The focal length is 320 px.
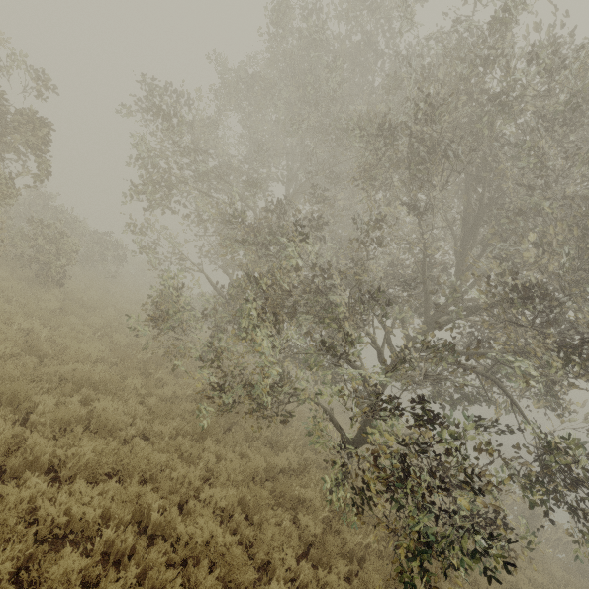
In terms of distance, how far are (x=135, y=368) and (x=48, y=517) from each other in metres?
6.02

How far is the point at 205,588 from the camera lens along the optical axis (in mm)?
4288

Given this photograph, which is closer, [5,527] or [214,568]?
[5,527]

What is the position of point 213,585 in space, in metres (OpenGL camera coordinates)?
(-1.13, -4.07, -4.34)

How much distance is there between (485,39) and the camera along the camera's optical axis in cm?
606

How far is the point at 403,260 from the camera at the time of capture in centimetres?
953

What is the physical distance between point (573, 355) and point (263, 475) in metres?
6.90

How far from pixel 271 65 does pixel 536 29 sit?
916 centimetres

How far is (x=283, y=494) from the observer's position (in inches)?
283

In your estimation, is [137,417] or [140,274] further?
[140,274]

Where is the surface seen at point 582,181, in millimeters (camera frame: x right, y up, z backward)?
(5561, 2171, -6151)

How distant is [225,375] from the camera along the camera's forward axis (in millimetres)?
8941

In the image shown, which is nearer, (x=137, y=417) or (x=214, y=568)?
(x=214, y=568)

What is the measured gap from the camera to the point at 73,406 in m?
6.36

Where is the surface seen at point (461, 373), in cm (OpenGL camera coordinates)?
(508, -241, -956)

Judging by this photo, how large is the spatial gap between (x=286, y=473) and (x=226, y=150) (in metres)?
12.6

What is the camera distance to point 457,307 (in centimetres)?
709

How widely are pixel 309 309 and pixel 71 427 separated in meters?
5.61

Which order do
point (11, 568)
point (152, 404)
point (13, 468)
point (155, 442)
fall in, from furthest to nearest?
point (152, 404) → point (155, 442) → point (13, 468) → point (11, 568)

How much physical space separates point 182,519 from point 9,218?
50.3ft

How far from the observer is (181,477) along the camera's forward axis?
5939mm

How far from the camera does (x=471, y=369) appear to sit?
572 cm

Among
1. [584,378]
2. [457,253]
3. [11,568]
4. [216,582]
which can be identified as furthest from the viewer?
[457,253]
